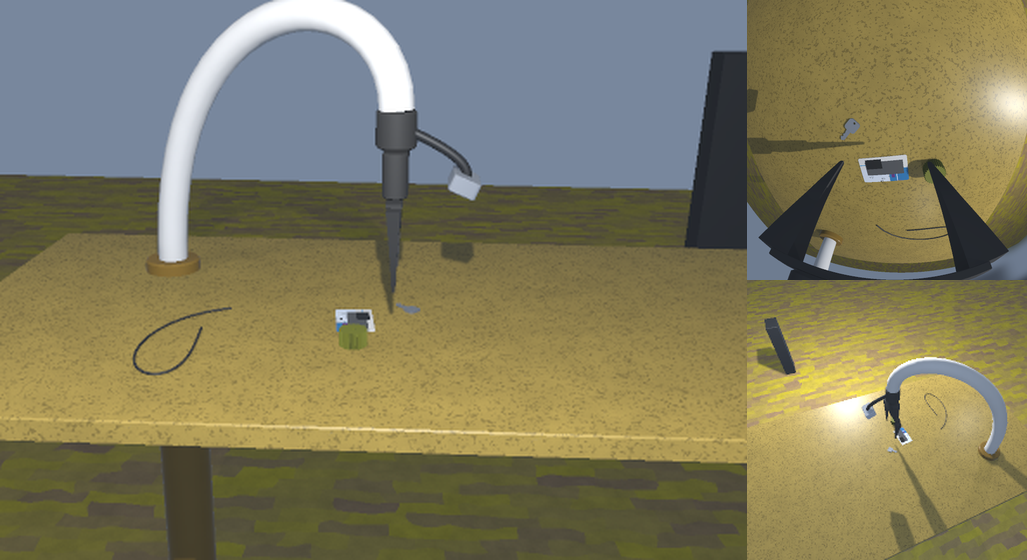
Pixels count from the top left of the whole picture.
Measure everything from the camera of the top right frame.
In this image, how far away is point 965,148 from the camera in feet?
0.690

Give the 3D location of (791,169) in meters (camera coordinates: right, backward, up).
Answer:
(-0.234, -0.268, -0.071)

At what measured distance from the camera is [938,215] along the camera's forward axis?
0.933 feet

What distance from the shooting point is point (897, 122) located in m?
0.205

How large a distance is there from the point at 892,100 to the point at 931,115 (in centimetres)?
6.2

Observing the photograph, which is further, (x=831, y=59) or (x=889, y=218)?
(x=889, y=218)

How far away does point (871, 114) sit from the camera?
0.203 meters

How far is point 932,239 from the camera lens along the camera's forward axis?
0.337 meters

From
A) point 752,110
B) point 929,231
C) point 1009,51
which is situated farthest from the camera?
point 929,231

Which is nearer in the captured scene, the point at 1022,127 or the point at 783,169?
the point at 1022,127

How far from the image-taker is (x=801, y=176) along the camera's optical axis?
0.894 ft

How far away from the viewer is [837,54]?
17.0cm

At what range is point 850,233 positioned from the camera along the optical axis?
0.352 m

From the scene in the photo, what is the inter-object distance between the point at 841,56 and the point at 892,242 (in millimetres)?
508

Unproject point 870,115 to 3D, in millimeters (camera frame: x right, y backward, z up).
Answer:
(-25, -204, 37)

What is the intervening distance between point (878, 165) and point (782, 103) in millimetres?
227

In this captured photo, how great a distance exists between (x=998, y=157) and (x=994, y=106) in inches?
4.30
